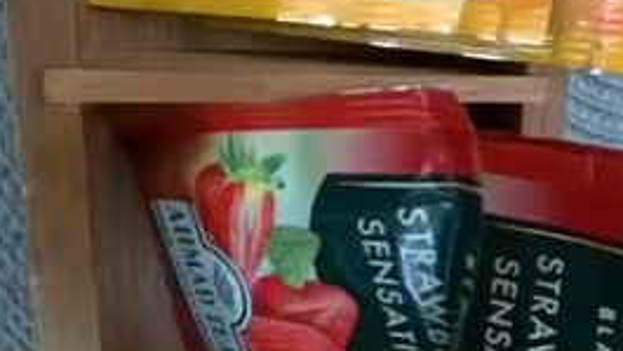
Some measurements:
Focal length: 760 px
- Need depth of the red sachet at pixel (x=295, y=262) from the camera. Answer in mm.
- 109 mm
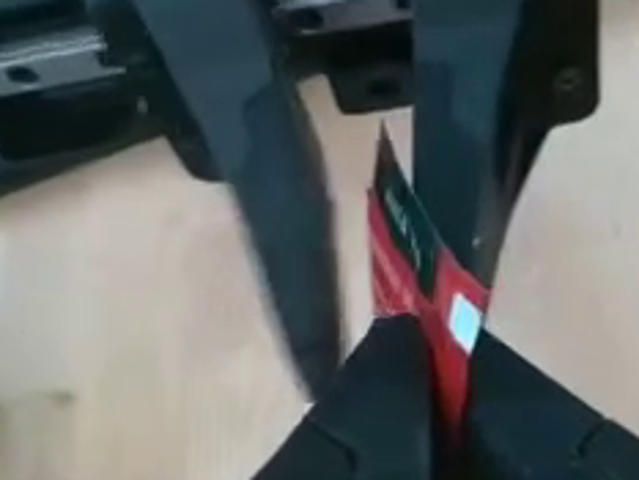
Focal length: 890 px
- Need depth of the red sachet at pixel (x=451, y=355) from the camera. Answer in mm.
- 91 mm
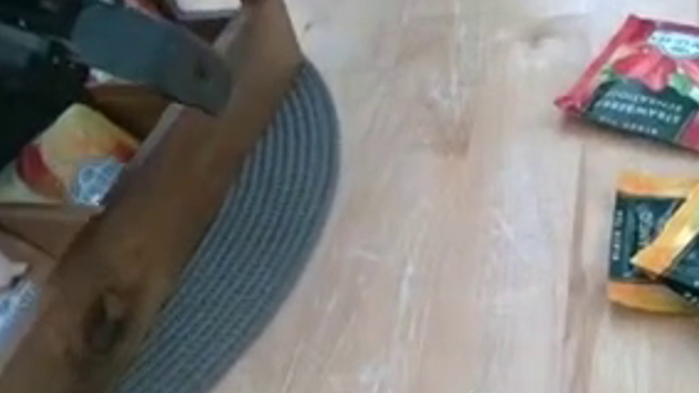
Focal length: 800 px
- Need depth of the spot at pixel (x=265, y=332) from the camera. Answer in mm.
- 294 mm
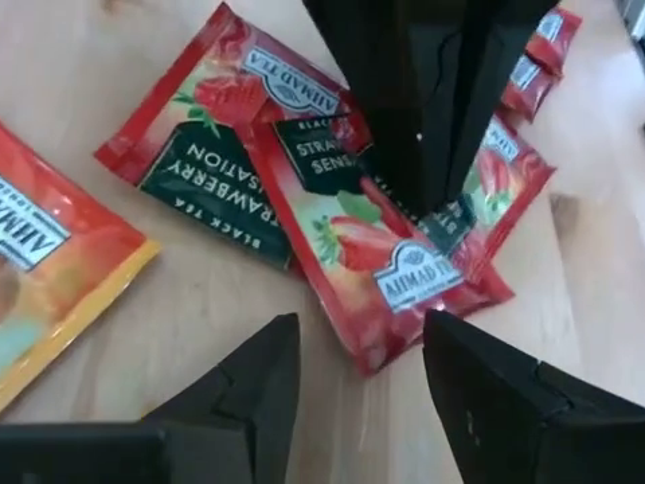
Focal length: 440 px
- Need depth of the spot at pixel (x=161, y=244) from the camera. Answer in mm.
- 109 mm
